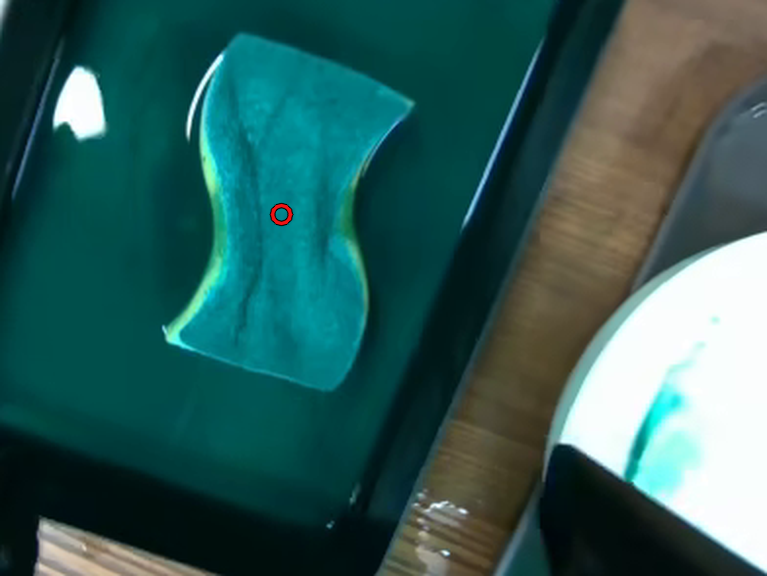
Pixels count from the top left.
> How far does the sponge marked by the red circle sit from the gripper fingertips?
Approximately 13.4 cm.
